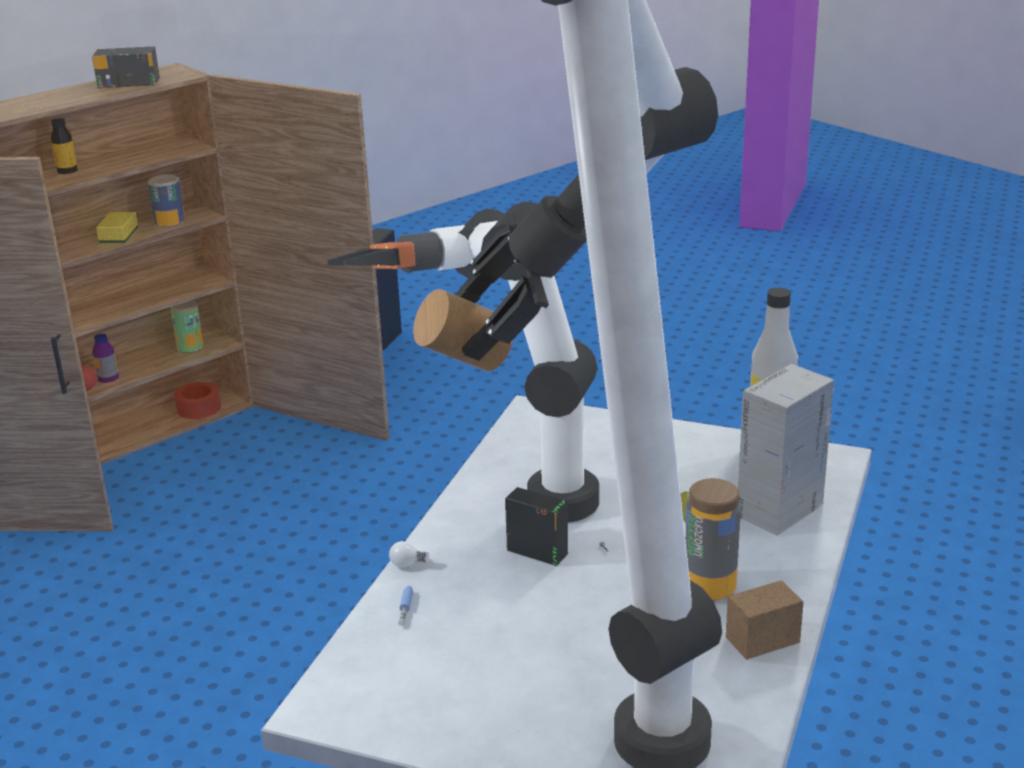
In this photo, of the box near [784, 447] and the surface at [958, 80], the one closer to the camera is the box near [784, 447].
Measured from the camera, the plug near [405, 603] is 160 cm away.
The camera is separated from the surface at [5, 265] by 284 cm.
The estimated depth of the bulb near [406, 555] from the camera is 167 cm.
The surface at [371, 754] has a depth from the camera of 140 cm.
